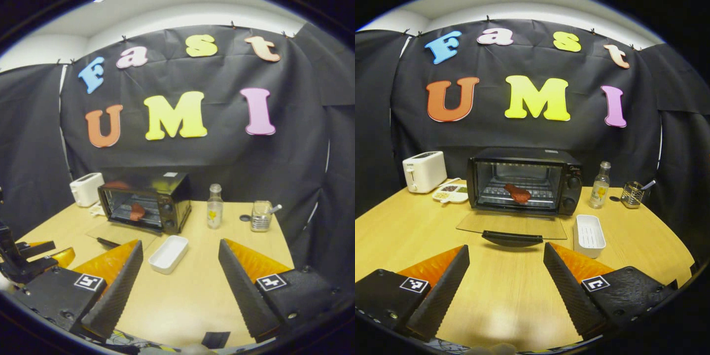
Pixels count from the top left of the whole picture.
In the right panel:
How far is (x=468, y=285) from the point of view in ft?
0.629

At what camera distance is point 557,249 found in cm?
12.6

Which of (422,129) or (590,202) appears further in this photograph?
(422,129)

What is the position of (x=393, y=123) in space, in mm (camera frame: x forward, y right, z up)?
(579, -760, 368)

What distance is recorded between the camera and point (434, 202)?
0.470 metres

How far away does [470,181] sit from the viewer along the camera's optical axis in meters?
0.423

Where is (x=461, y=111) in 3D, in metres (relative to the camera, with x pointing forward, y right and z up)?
(0.669, -0.341, 0.379)

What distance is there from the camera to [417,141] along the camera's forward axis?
65.9 centimetres

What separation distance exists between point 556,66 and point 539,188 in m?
0.748

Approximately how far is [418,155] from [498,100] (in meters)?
0.489

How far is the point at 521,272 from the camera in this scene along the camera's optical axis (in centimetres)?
24.6

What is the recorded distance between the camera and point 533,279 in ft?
0.759

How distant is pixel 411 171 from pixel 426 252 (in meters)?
0.378

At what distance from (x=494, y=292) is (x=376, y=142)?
92.2cm

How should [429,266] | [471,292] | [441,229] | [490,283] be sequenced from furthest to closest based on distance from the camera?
[441,229] → [490,283] → [471,292] → [429,266]

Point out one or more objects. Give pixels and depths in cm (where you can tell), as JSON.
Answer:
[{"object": "food", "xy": [517, 193], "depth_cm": 45.8}, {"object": "table", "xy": [391, 231], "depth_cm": 26.8}, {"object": "glass door", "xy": [512, 225]}]

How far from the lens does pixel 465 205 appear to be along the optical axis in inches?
18.76

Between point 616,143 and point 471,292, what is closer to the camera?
point 471,292
